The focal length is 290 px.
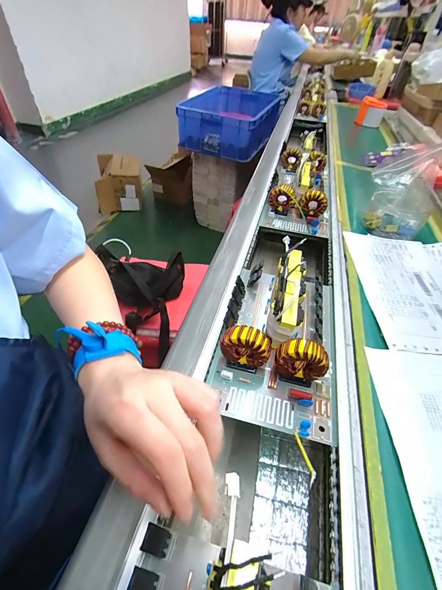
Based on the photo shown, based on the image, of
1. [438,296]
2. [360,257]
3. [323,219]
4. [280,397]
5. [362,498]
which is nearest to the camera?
[362,498]

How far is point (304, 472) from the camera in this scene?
0.330 m

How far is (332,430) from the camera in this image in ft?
0.901

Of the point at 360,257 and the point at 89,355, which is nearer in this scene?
the point at 89,355

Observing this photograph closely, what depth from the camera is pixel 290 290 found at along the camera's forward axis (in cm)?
33.4

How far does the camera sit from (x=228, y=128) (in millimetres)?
1374

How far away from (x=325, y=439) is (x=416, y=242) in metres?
0.394

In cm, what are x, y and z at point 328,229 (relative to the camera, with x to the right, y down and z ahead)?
(20.1, -12.3, 53.7)

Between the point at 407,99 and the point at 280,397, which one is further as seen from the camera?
the point at 407,99

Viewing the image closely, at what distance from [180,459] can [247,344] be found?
0.484ft

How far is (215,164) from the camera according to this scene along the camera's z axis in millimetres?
1597

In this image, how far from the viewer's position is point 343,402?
11.29 inches

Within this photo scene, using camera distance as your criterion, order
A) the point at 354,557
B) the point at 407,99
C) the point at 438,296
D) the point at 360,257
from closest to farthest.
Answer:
1. the point at 354,557
2. the point at 438,296
3. the point at 360,257
4. the point at 407,99

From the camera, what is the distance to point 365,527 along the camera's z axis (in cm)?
21.2

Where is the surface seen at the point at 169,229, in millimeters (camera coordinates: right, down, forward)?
(-396, -500, 2186)

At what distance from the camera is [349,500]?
228mm

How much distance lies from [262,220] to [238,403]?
362 millimetres

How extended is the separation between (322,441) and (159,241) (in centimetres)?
219.3

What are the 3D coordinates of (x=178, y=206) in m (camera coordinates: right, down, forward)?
(-0.319, -0.657, 2.132)

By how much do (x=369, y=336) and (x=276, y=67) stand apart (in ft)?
6.629

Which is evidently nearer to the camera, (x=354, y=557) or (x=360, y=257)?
(x=354, y=557)

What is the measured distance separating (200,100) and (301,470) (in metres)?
1.999

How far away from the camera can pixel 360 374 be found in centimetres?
30.2
